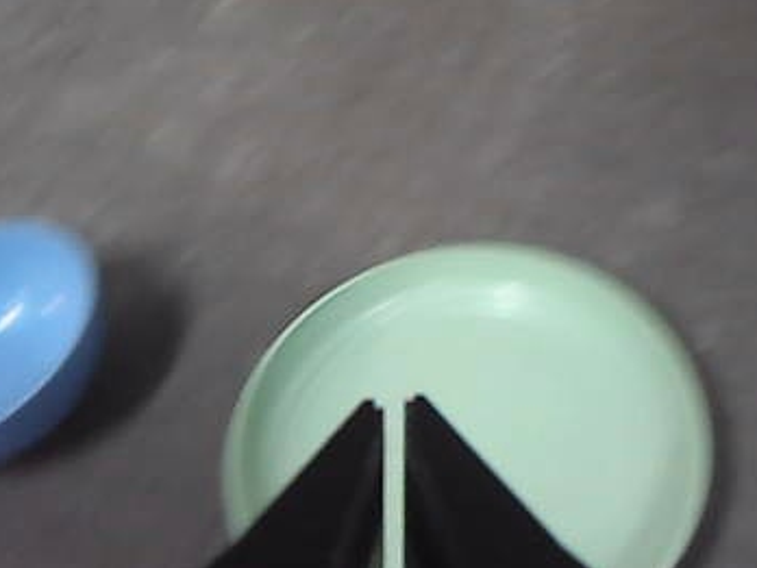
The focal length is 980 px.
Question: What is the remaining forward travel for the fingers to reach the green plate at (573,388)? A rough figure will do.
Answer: Around 27 cm forward.

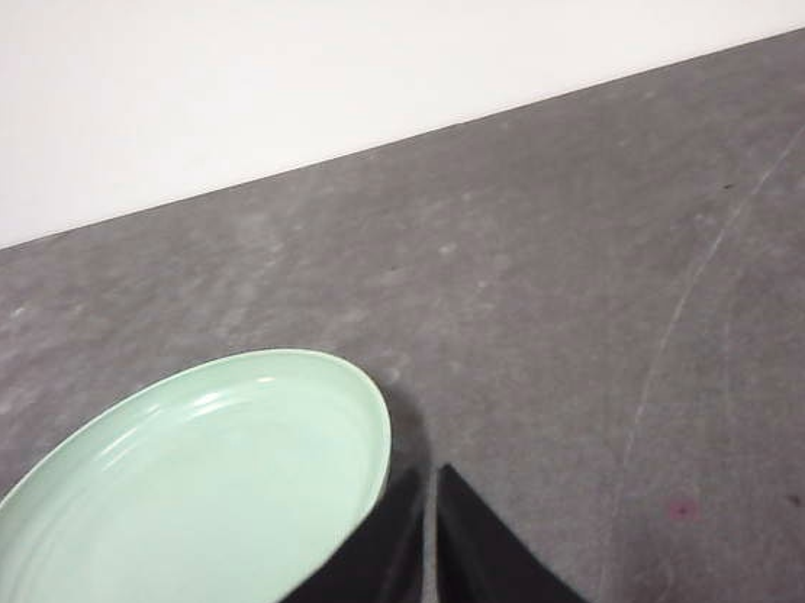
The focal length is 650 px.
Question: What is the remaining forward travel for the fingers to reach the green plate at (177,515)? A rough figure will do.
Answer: Around 15 cm forward.

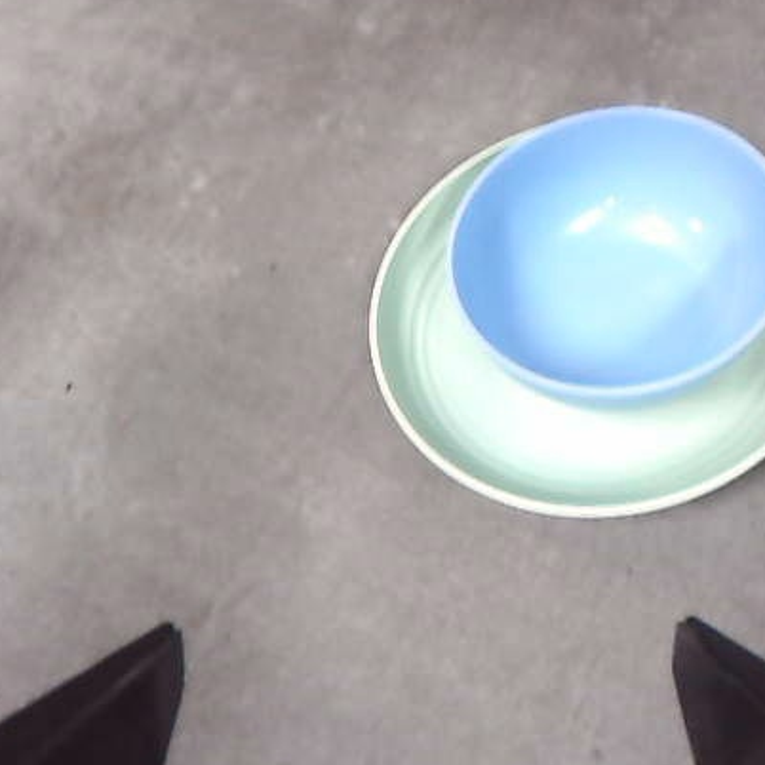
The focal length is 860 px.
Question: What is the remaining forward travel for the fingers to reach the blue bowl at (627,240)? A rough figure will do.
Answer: Around 31 cm forward.

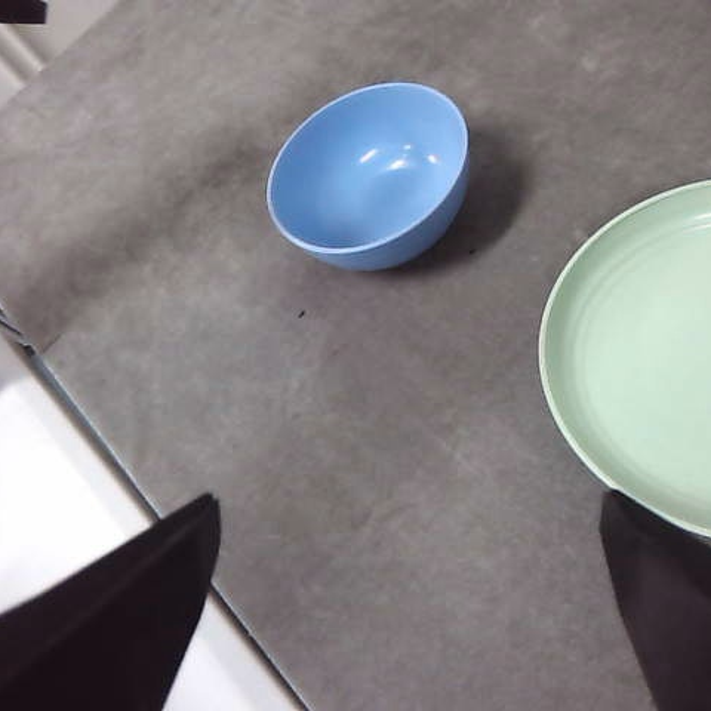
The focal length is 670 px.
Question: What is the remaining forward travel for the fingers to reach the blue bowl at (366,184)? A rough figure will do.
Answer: Around 38 cm forward.

